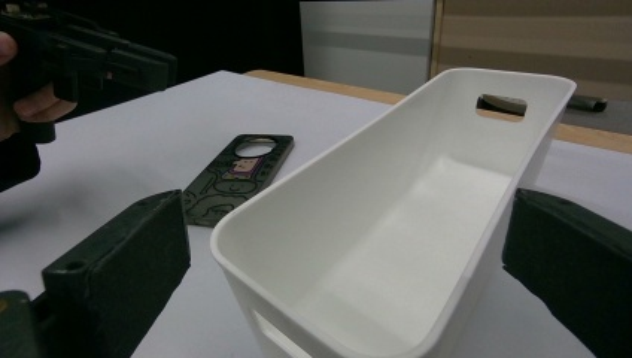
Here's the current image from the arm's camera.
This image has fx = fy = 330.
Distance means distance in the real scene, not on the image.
What's the as-the-crow-flies distance from the spot at pixel x=198, y=228 to the spot at pixel x=452, y=20?
The Euclidean distance from the spot at pixel x=198, y=228 to the spot at pixel x=452, y=20 measures 56.2 inches.
closer to camera: the spot at pixel x=476, y=115 or the spot at pixel x=471, y=220?
Of the spot at pixel x=476, y=115 and the spot at pixel x=471, y=220, nearest the camera position is the spot at pixel x=471, y=220.
Are the camera and the spot at pixel x=485, y=66 less than 30 inches apart?
no
Give me the depth of the spot at pixel x=333, y=48.
From where the picture was taken, the spot at pixel x=333, y=48 is about 69.4 inches away.
